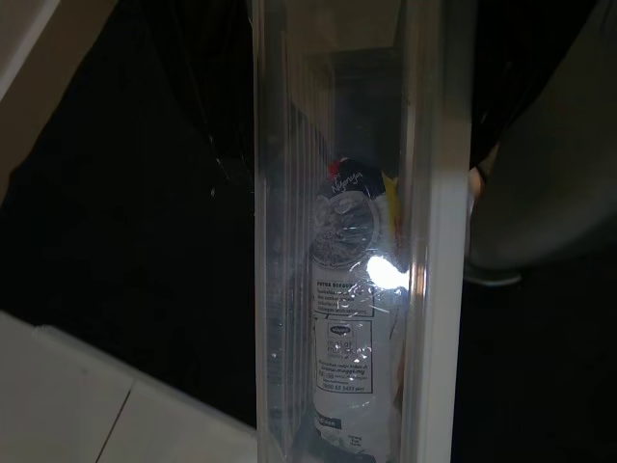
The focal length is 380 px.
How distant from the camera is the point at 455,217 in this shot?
8.9 centimetres

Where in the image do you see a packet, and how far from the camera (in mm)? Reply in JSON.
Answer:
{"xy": [352, 329], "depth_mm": 113}

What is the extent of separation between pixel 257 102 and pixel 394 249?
53 millimetres

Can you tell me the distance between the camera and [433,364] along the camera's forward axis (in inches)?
4.00

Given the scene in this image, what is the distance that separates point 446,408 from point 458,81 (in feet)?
0.275

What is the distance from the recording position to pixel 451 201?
0.087 metres

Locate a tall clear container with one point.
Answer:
[337,242]

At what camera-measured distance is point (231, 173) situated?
9.8cm

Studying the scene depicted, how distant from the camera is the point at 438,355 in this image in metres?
0.101

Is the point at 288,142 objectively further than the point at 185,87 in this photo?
Yes

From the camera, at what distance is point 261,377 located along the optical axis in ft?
0.436

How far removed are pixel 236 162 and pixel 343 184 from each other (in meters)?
0.031

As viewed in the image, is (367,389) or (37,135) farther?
(37,135)

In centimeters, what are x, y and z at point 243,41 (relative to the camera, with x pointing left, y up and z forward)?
(1.3, 4.0, 7.8)

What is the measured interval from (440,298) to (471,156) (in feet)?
0.117

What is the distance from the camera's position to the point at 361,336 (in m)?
0.113

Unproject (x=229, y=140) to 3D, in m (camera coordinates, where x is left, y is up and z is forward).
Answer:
(0.018, 0.022, 0.088)

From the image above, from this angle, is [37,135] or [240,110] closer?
[240,110]

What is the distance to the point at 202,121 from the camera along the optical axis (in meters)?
0.080
